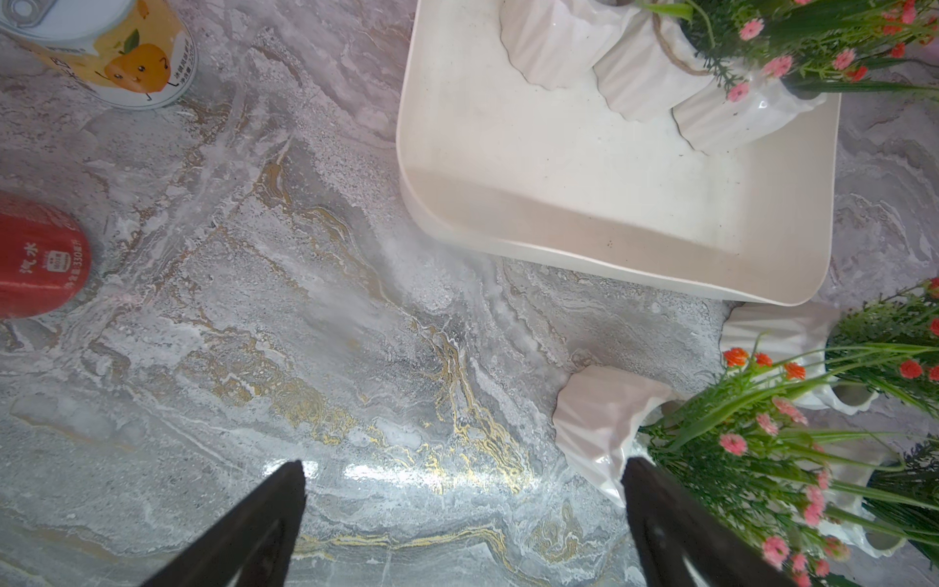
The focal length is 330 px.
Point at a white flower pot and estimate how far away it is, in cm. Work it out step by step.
Location: (608, 398)
Edge pixels: (580, 473), (629, 372)
Size in pixels = √((629 − 580)² + (473 − 372)²) = 112 px
Real size ≈ 8.3 cm
Depth = focal length × real size ÷ size in pixels = 330 × 8.3 ÷ 112 = 24.5 cm
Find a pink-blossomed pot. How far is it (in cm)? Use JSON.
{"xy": [793, 328], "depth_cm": 28.7}
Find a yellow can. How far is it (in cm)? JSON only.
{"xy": [122, 45], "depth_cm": 17.4}
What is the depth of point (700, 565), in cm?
6.6
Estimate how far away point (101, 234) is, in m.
0.21
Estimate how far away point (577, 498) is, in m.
0.29
